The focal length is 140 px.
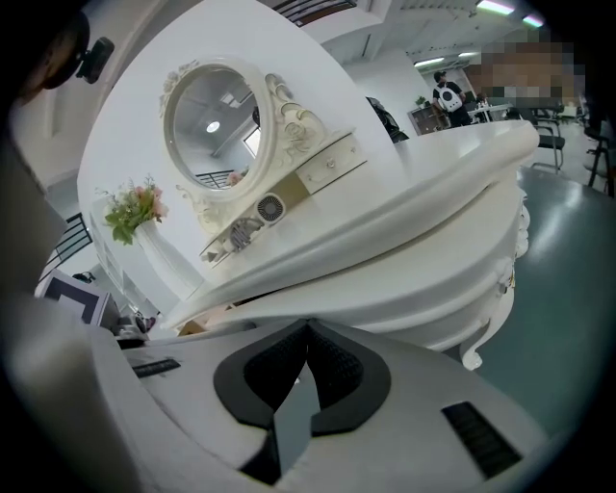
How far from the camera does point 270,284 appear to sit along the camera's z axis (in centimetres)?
13.0

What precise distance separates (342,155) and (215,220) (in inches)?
22.07

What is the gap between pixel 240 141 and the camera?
12.749 feet

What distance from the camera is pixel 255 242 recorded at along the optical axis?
30.2 cm

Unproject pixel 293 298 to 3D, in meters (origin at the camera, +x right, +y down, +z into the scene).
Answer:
(-0.014, 0.048, 0.126)

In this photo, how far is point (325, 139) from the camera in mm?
375

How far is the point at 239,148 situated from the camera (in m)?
3.995

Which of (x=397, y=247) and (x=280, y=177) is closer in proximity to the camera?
(x=397, y=247)

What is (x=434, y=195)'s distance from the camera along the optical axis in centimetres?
6.6

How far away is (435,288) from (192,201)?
31.00 inches

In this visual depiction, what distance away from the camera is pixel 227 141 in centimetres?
386.4

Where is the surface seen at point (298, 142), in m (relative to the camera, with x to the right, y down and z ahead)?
(-0.031, -0.314, 0.390)

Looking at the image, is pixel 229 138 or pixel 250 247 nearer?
pixel 250 247

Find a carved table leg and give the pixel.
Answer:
(485, 333)

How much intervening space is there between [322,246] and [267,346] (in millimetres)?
68

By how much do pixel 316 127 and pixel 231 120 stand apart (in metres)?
5.482

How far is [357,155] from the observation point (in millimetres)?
302

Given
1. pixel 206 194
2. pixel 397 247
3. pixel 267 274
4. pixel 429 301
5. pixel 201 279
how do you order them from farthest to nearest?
1. pixel 206 194
2. pixel 201 279
3. pixel 267 274
4. pixel 397 247
5. pixel 429 301
